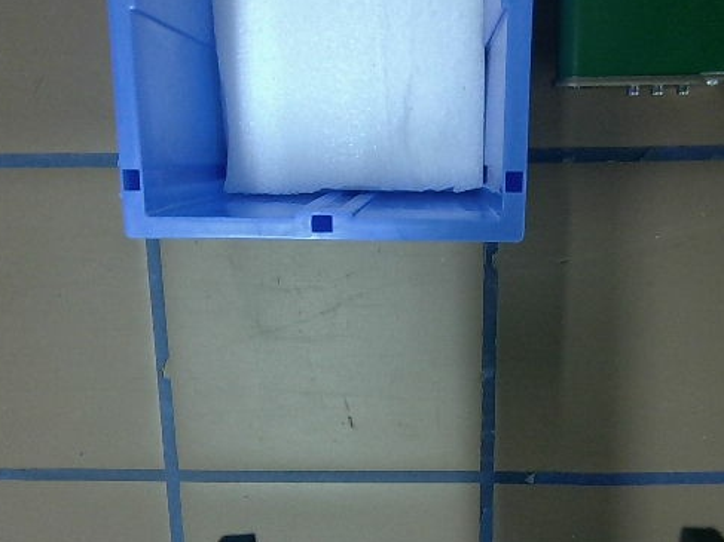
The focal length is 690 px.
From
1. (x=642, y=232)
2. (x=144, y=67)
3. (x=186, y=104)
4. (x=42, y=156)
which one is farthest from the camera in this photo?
(x=42, y=156)

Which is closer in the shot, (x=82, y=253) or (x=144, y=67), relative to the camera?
(x=144, y=67)

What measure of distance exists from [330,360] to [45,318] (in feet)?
0.693

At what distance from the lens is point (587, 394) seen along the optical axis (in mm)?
491

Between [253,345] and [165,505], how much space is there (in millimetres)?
150

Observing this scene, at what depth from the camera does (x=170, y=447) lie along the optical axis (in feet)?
1.736

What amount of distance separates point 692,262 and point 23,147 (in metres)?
0.473

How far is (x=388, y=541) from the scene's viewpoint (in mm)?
525

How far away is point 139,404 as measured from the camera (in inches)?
20.69

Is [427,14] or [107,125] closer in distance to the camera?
[427,14]

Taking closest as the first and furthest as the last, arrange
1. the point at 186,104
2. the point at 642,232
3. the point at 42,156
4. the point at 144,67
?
1. the point at 144,67
2. the point at 186,104
3. the point at 642,232
4. the point at 42,156

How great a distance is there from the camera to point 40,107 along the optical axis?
494 millimetres

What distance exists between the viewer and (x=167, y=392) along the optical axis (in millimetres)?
522

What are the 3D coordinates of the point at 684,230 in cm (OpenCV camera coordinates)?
(22.3, -2.8, 46.5)

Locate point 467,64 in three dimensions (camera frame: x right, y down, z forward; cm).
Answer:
(6.5, -12.8, 42.9)

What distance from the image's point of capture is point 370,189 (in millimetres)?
449

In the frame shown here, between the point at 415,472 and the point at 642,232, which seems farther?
the point at 415,472

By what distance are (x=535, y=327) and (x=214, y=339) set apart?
0.233m

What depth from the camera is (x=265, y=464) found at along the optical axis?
52.4 cm

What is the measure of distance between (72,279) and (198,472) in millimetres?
171

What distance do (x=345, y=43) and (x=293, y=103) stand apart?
0.049 metres

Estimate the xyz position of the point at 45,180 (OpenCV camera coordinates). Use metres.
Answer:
(-0.221, -0.063, 0.503)

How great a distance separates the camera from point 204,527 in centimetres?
53.8
